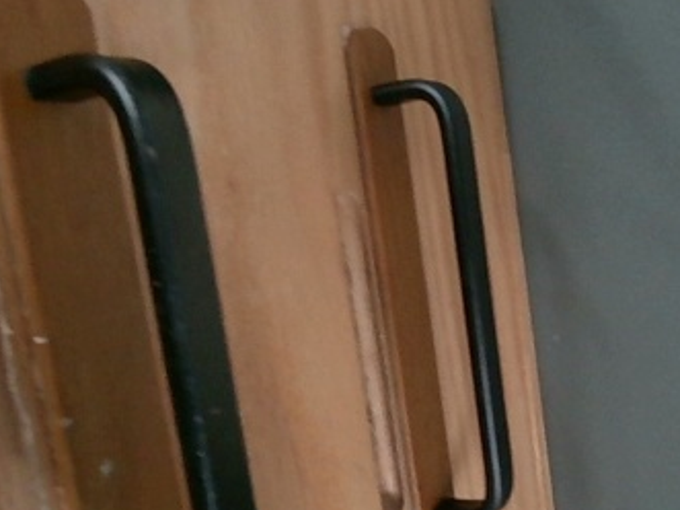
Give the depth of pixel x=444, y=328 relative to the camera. 32.6 centimetres.
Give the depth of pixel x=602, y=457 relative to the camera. 40.1 centimetres.
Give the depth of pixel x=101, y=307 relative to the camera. 17.4 centimetres.
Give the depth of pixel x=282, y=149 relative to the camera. 24.5 centimetres.
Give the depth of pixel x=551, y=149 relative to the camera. 39.6 centimetres.
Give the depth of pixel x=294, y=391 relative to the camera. 23.9 centimetres.
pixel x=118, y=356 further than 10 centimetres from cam Yes.
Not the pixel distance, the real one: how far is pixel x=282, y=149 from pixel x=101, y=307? 9.0 centimetres.
